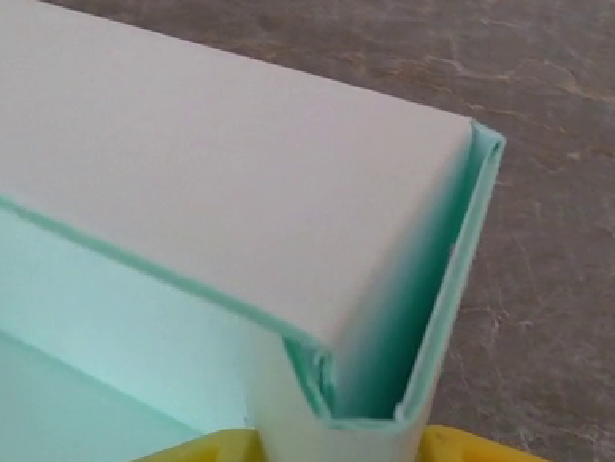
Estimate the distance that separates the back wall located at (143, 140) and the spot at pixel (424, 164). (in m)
0.04 m
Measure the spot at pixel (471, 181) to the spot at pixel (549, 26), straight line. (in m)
0.28 m
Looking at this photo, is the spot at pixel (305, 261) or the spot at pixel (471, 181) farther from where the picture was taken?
The spot at pixel (471, 181)
